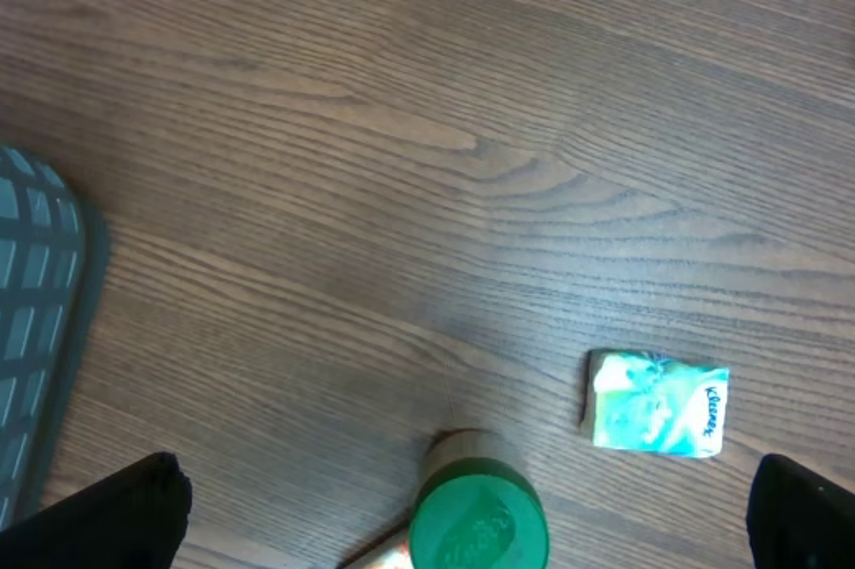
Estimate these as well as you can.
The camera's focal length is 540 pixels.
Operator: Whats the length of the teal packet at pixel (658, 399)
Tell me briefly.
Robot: 2.9 inches end to end.
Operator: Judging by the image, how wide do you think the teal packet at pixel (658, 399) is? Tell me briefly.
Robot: It measures about 2.0 inches.
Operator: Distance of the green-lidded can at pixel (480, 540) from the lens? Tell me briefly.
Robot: 9.4 inches or so.
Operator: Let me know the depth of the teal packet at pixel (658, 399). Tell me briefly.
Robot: Close to 11.6 inches.
